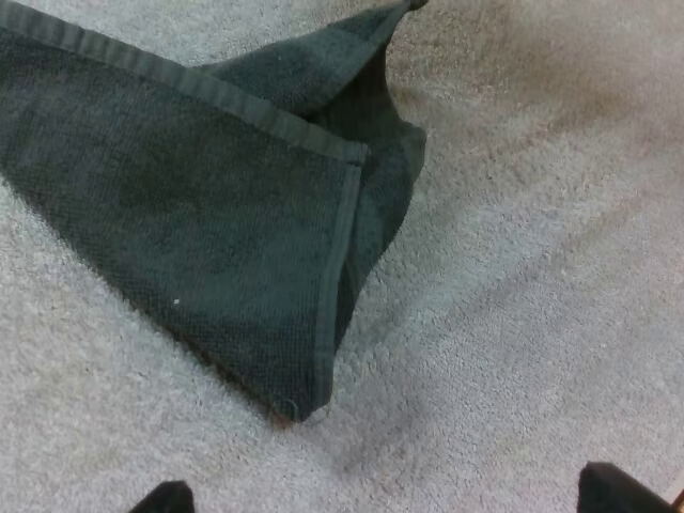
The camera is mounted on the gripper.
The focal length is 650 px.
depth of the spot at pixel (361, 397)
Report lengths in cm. 30.8 cm
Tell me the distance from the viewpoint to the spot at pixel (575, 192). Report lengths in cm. 41.0 cm
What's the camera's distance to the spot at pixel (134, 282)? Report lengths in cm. 29.5 cm
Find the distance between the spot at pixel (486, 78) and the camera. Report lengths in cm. 43.2 cm
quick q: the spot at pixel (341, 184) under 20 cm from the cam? no
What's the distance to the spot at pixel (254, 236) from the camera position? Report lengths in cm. 30.9 cm
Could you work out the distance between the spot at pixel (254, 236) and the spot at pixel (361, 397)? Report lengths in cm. 9.1 cm
